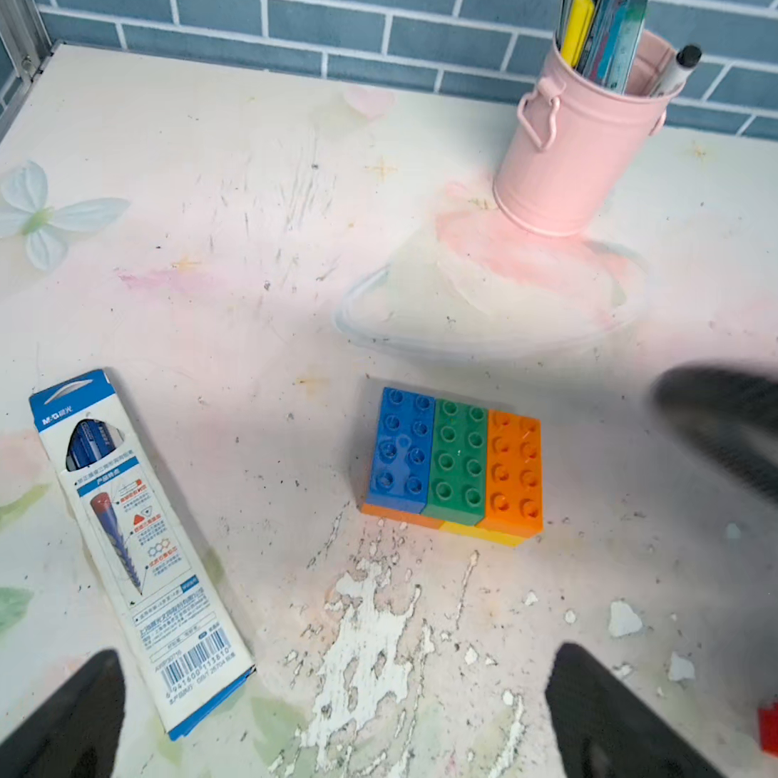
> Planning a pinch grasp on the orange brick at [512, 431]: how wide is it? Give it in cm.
It's about 3.2 centimeters across.
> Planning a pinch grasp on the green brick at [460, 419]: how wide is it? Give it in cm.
It's about 3.1 centimeters across.
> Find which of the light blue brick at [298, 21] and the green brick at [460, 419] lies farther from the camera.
The light blue brick is the more distant one.
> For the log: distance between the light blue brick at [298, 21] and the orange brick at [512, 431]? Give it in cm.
Looks like 45.0 centimeters.
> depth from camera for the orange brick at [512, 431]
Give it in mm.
285 millimeters from the camera.
